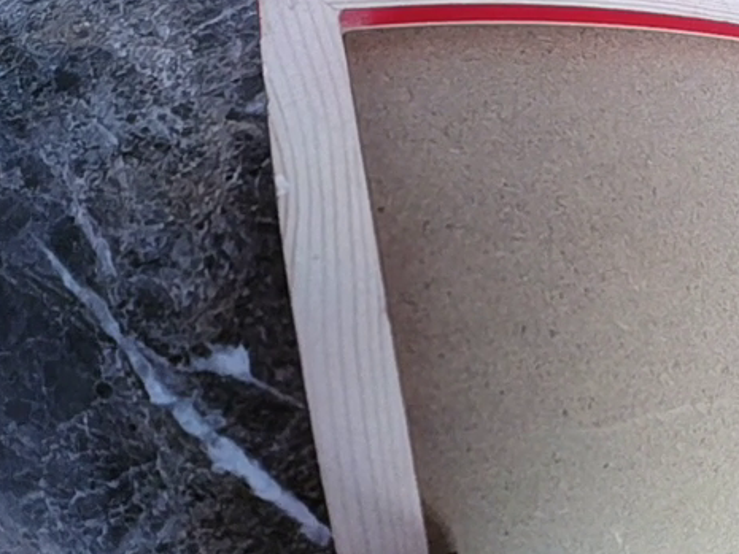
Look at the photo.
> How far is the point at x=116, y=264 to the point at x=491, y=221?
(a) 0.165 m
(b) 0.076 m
(b) 0.076 m
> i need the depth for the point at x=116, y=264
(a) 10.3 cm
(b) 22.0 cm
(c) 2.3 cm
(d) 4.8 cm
(a) 10.3 cm
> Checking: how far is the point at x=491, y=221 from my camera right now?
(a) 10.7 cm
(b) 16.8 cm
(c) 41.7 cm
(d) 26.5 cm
(a) 10.7 cm
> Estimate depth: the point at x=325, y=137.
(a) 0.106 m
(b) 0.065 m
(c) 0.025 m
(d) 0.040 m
(a) 0.106 m
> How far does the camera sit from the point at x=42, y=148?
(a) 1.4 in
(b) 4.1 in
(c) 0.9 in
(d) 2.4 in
(b) 4.1 in
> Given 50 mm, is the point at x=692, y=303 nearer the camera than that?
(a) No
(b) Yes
(a) No
